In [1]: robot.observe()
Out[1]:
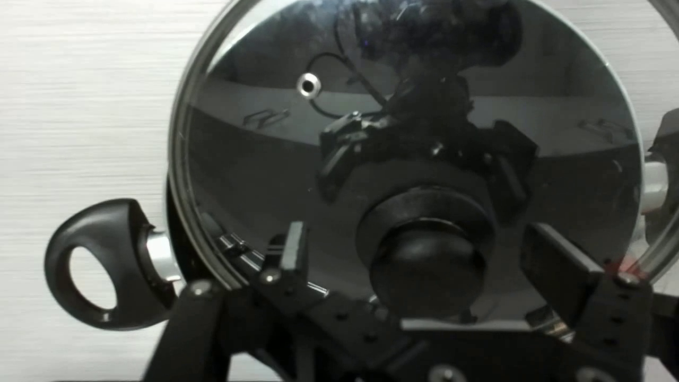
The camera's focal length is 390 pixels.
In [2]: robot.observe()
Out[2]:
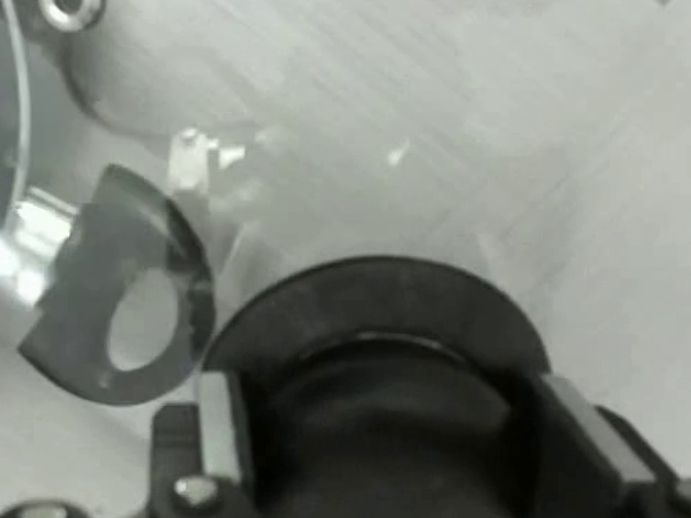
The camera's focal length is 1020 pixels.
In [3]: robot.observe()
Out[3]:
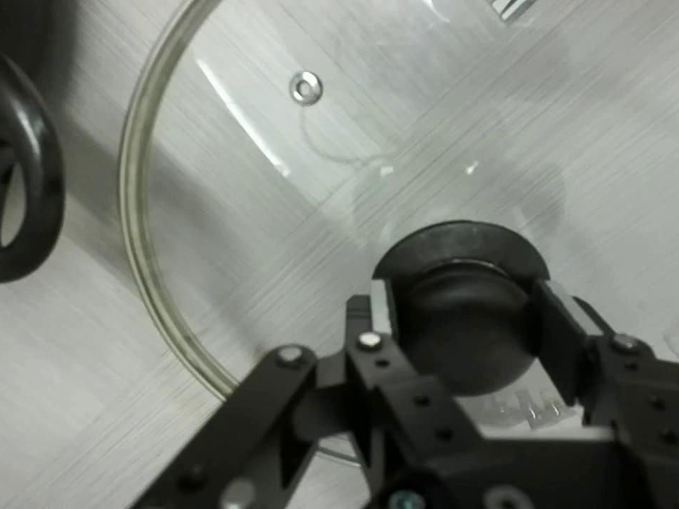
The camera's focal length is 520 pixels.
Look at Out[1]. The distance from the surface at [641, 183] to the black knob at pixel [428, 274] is 11.2 cm.
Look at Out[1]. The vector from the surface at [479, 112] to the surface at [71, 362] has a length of 44.3 cm.
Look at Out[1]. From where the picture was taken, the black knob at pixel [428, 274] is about 14.4 cm away.
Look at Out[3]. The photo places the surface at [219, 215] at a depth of 28.2 cm.
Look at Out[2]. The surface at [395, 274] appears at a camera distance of 16.5 cm.
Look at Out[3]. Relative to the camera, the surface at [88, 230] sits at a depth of 30.2 cm.
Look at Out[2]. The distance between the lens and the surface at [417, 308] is 16.4 cm.
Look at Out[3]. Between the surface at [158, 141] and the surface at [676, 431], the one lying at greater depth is the surface at [158, 141].
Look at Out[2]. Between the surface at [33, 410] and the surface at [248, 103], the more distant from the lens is the surface at [33, 410].
